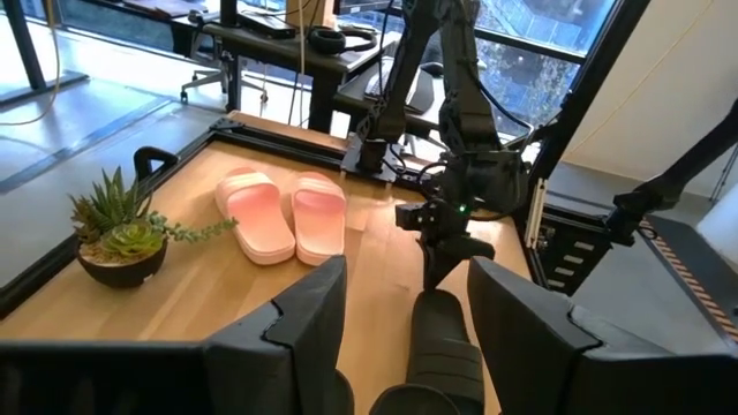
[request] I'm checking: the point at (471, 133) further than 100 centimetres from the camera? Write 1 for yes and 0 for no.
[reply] 0
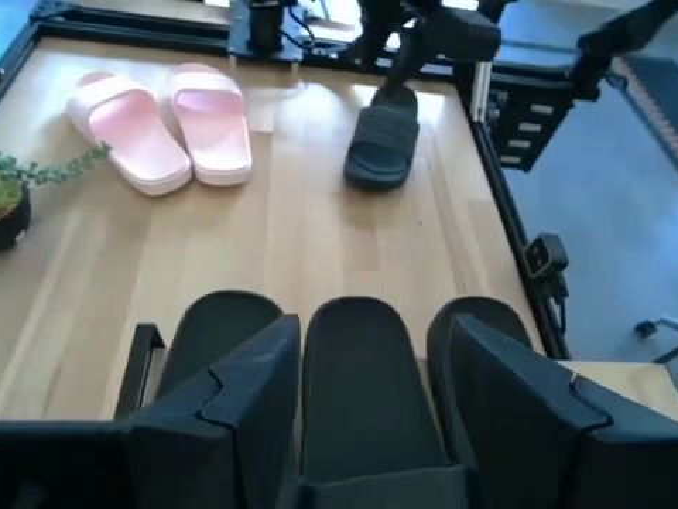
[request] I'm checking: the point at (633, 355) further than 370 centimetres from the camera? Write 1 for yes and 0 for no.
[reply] 0
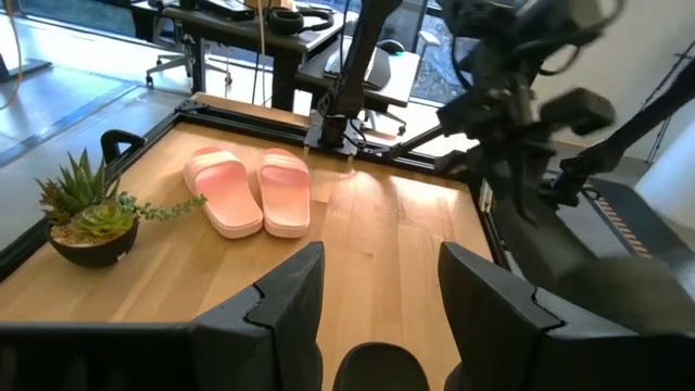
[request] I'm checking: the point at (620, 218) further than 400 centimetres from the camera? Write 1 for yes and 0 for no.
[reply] 0
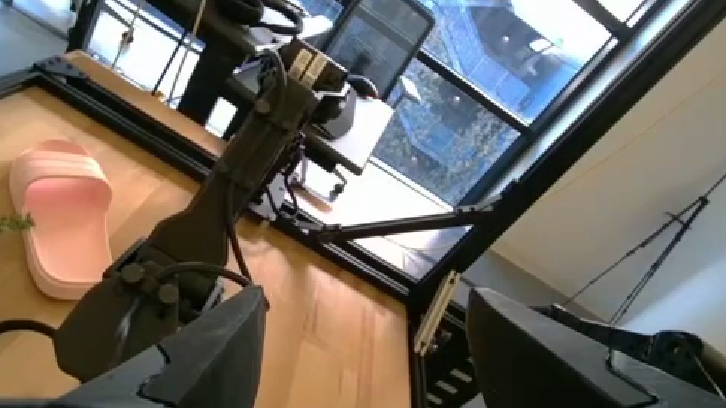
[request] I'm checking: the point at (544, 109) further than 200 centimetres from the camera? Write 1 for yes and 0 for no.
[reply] 1
